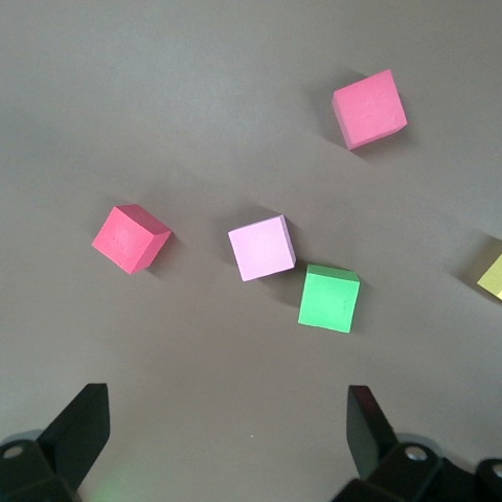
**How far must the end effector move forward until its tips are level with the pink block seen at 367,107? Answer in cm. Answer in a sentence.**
Measured along the approach axis, the fingertips are short of the pink block seen at 367,107 by 27.7 centimetres.

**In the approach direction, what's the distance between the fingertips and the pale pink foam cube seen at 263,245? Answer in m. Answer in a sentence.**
Projected onto the approach axis, the distance from the fingertips to the pale pink foam cube seen at 263,245 comes to 0.305 metres.

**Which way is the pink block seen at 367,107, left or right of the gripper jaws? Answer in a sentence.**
To center on the pink block seen at 367,107, the arm must translate right.

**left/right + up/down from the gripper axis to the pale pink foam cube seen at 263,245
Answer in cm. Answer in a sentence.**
It's 2.1 centimetres right and 4.7 centimetres up in the gripper's frame.

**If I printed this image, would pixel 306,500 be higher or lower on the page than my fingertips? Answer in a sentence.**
In the image, pixel 306,500 appears lower than the fingertips.

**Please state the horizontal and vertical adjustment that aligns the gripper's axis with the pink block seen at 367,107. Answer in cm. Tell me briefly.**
It's 13.0 centimetres right and 19.4 centimetres up.

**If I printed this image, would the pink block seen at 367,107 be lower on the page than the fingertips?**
No.

